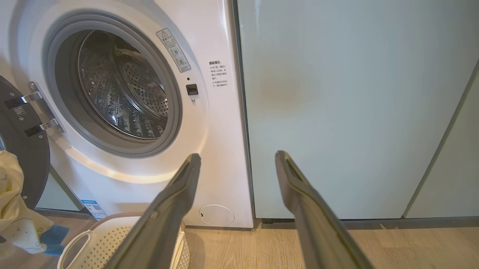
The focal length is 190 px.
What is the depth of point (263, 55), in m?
0.326
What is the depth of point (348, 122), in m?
0.372
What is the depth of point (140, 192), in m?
0.548
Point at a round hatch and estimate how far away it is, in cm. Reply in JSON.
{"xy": [216, 215], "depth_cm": 56.5}
